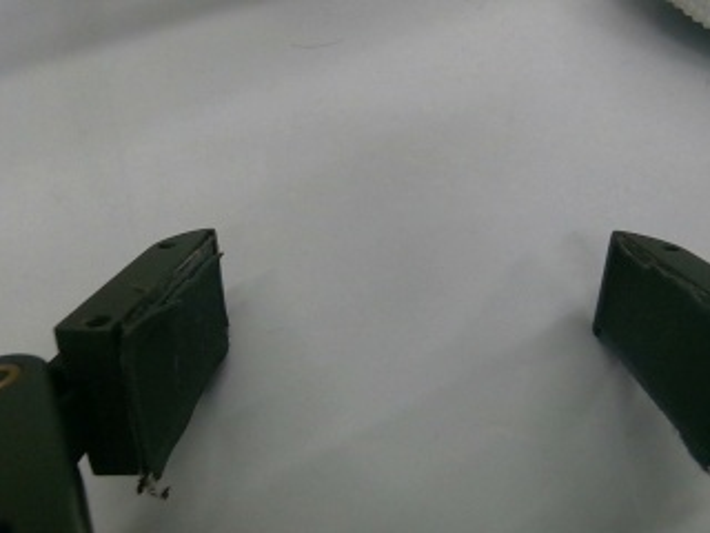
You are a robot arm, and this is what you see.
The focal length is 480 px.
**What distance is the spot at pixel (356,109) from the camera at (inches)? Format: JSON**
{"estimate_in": 5.3}

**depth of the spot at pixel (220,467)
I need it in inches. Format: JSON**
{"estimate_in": 3.7}

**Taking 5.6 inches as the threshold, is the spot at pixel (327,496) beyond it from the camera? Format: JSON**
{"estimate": false}

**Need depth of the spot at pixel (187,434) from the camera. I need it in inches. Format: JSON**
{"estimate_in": 3.8}

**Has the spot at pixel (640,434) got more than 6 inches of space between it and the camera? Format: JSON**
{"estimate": false}

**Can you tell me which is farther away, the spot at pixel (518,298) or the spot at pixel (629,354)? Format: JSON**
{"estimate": "spot at pixel (518,298)"}

